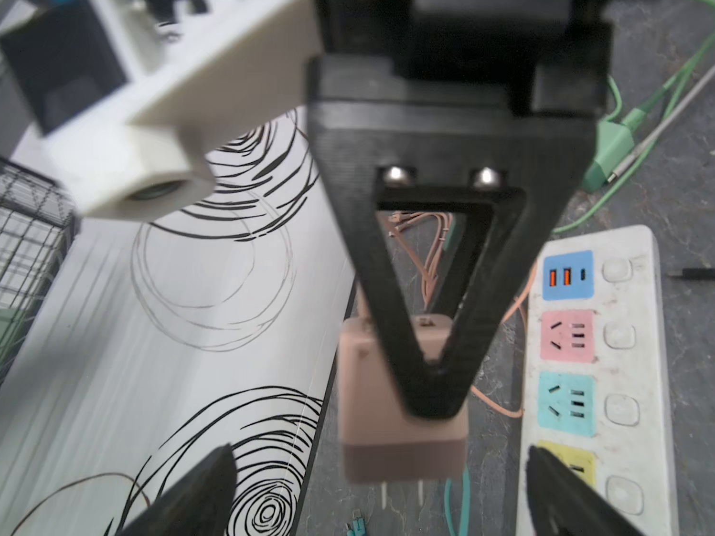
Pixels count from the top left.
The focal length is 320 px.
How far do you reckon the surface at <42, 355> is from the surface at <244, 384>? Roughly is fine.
~20 cm
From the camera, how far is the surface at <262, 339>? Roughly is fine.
~45 cm
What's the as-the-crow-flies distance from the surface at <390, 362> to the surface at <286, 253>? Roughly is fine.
~41 cm
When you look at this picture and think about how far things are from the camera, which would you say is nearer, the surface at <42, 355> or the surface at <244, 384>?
the surface at <42, 355>
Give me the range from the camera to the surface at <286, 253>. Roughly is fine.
~48 cm
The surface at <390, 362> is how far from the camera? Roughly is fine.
~9 cm
